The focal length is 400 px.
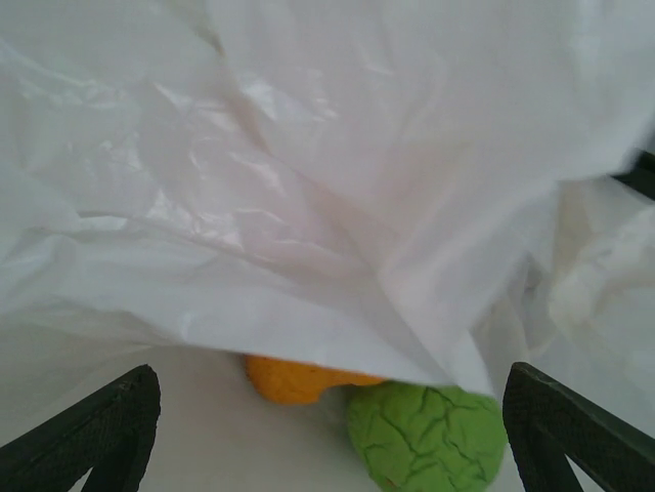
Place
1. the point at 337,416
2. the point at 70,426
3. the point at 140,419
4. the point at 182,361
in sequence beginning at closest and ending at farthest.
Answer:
1. the point at 70,426
2. the point at 140,419
3. the point at 182,361
4. the point at 337,416

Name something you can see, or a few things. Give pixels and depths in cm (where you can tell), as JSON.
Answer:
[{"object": "green fruit", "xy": [425, 436], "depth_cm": 16.4}, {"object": "orange fruit", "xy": [292, 378], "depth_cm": 17.4}, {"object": "bag", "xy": [338, 196]}]

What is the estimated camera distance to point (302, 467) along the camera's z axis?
0.630 feet

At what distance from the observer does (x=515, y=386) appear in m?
0.090

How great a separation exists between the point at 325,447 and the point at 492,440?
80 millimetres

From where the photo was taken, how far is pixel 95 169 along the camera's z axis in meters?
0.178

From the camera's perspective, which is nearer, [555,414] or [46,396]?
[555,414]

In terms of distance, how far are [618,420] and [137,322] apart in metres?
0.164

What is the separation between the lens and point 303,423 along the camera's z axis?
0.199m

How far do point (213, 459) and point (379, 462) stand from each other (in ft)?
0.237

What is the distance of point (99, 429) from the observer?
0.072 metres

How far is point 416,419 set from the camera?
166mm

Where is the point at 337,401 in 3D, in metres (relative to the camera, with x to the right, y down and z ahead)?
(0.006, 0.081, 0.212)

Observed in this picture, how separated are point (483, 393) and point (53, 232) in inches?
7.84

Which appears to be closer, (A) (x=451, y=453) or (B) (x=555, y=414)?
(B) (x=555, y=414)

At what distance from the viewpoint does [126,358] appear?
6.70 inches

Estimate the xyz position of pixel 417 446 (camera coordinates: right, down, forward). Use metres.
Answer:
(0.037, 0.081, 0.163)

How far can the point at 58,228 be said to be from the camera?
0.545 feet
